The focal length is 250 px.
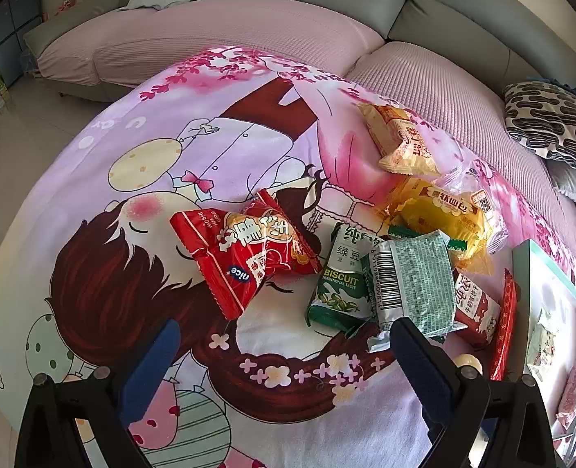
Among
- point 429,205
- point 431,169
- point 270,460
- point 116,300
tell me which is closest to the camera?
point 270,460

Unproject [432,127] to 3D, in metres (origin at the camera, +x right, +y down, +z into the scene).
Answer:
(0.203, -0.153, 0.290)

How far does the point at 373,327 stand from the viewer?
0.165m

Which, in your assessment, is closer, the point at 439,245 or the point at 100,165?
the point at 439,245

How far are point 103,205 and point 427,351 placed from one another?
23.3cm

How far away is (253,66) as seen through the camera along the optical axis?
0.285 metres

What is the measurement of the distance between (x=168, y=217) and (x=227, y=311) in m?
0.094

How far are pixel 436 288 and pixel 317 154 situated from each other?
0.149 m

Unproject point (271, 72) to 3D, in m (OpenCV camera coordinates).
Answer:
(-0.020, -0.212, 0.281)

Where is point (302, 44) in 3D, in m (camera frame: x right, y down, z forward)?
(0.030, -0.377, 0.394)

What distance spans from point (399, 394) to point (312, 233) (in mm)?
141

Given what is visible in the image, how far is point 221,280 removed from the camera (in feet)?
0.420

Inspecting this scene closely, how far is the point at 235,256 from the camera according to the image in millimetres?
133

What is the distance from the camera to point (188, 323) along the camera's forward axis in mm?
149

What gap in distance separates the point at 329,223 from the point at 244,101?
0.158 meters

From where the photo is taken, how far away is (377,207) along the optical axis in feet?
0.685

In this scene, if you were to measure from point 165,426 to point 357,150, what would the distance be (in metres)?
0.281

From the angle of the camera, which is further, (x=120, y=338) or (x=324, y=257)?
(x=324, y=257)

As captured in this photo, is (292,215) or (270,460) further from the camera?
(292,215)

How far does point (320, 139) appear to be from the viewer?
8.89 inches

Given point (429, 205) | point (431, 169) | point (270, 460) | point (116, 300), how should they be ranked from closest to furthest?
point (270, 460) < point (116, 300) < point (429, 205) < point (431, 169)

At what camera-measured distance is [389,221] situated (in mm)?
202

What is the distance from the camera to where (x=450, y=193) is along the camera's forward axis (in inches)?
6.70
